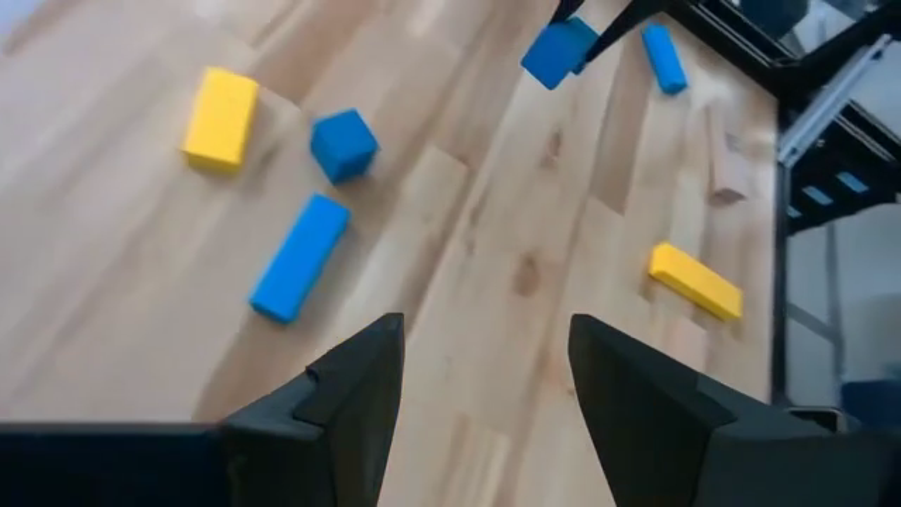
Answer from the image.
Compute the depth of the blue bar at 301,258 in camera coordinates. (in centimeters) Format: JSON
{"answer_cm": 25.8}
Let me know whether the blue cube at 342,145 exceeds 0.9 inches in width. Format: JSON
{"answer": true}
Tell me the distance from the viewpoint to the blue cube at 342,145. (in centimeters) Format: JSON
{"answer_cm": 27.6}
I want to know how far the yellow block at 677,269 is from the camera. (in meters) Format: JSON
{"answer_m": 0.377}
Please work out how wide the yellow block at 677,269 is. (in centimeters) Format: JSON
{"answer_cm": 3.1}
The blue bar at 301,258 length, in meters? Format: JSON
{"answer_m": 0.076}
